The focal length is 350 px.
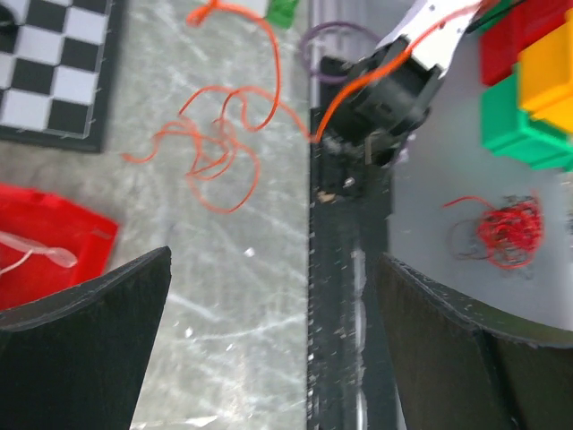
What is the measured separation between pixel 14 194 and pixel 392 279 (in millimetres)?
284

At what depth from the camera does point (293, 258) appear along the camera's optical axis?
42.1 centimetres

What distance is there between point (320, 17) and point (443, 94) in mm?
232

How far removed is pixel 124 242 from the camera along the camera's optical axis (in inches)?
14.08

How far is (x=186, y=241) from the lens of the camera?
38.0 centimetres

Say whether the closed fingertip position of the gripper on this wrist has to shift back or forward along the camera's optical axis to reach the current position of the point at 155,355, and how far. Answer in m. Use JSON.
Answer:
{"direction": "forward", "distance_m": 0.198}

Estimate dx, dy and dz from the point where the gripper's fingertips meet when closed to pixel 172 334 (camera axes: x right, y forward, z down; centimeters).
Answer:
(-10.9, 20.7, 10.2)

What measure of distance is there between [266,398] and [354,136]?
0.323 m

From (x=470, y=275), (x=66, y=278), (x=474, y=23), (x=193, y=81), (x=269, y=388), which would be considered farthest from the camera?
(x=474, y=23)

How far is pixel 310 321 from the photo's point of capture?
41.2 cm

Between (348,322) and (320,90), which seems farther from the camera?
(320,90)

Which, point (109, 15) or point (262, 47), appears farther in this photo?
point (262, 47)

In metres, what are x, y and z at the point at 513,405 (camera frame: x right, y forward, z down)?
(0.040, 0.061, 0.033)

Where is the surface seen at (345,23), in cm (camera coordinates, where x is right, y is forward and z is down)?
(8.9, 51.5, -28.7)

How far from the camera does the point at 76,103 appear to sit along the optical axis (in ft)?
1.144

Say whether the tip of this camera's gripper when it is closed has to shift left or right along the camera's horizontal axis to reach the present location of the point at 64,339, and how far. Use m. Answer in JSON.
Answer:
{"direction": "left", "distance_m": 0.044}

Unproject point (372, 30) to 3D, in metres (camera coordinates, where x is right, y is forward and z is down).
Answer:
(0.137, 0.545, -0.293)

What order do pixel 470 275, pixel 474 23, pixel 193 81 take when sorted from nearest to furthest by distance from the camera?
1. pixel 193 81
2. pixel 470 275
3. pixel 474 23

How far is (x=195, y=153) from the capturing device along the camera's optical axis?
404mm

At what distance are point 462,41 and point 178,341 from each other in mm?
655

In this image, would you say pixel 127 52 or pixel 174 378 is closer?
pixel 174 378

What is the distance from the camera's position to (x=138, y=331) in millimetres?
117

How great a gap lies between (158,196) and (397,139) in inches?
13.01

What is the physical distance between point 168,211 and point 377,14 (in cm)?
45.4

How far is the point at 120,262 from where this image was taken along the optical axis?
1.157ft

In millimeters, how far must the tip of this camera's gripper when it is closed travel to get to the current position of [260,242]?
262

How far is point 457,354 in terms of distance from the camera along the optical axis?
7.7 centimetres
